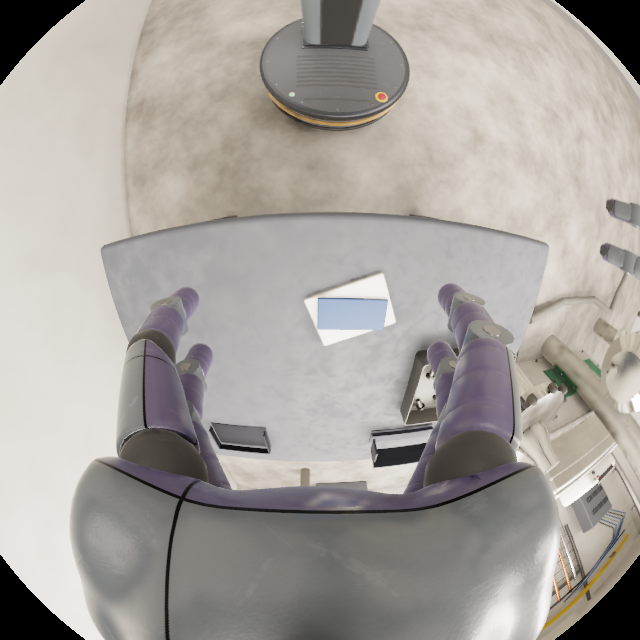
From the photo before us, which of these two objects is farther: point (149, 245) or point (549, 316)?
point (549, 316)

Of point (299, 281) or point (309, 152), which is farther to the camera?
point (309, 152)

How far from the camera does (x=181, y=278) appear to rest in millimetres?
383

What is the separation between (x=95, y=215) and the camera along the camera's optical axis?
741 mm

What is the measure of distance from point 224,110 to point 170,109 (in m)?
0.342

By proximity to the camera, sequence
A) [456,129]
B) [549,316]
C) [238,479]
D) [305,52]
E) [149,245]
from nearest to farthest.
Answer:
1. [149,245]
2. [305,52]
3. [456,129]
4. [549,316]
5. [238,479]

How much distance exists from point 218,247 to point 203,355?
26.9 cm

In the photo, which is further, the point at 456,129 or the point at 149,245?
the point at 456,129

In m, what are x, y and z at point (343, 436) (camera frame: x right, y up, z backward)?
(0.064, -0.316, -0.594)

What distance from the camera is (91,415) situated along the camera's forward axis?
71.9 cm

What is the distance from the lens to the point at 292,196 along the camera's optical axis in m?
1.020

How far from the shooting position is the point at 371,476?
2.300m

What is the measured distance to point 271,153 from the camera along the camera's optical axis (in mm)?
914

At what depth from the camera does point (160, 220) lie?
1.034 metres

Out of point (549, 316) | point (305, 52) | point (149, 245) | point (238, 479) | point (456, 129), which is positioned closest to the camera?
point (149, 245)

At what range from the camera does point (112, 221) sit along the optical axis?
87.6cm

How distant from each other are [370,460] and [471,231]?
237.3 centimetres

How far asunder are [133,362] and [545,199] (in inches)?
76.10

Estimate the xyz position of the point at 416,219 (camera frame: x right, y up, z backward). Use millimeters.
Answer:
(156, 163, -343)

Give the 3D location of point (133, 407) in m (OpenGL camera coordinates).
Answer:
(-0.046, -0.022, -0.044)

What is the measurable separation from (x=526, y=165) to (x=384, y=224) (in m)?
1.476

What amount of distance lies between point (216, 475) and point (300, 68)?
109.8 centimetres

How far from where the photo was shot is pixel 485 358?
0.062 meters
